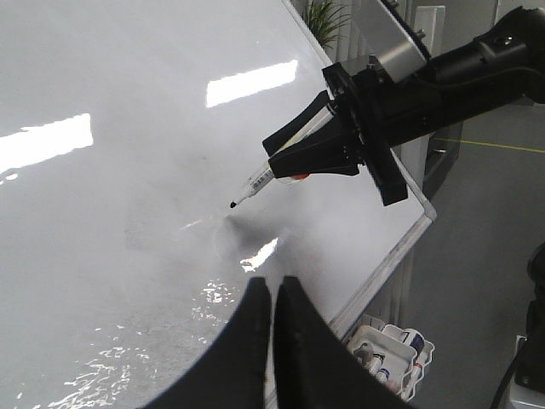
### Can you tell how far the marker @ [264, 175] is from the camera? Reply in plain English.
36.6 cm, roughly.

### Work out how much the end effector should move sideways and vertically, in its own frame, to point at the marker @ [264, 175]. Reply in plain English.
The gripper should go 0.4 cm left and 4.6 cm down.

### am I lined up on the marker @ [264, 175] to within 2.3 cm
No.

